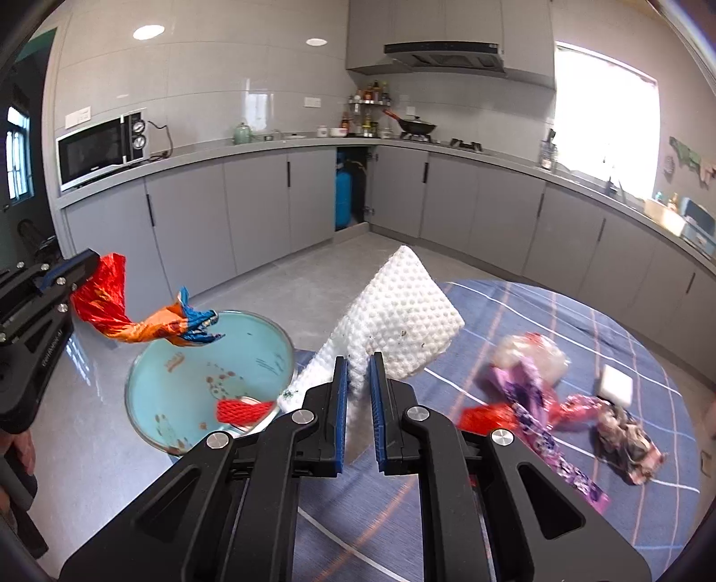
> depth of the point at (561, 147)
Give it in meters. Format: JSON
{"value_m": 1.4}
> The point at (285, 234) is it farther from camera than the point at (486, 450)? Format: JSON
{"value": true}
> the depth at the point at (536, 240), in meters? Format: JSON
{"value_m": 1.4}
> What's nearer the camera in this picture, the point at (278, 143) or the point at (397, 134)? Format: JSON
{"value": "point at (278, 143)"}
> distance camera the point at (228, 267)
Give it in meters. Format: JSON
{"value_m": 1.4}
